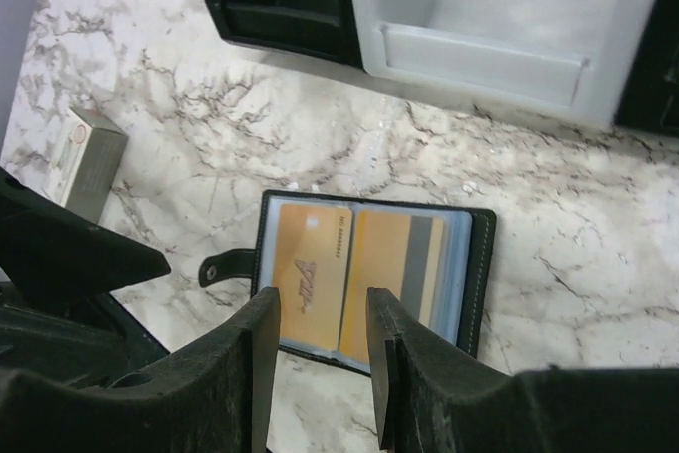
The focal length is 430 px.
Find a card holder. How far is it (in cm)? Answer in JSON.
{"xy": [236, 264], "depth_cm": 30.4}
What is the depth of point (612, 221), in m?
0.194
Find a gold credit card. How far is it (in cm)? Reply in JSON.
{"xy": [315, 227], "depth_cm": 26.8}
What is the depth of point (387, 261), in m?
0.239
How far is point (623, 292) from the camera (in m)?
0.191
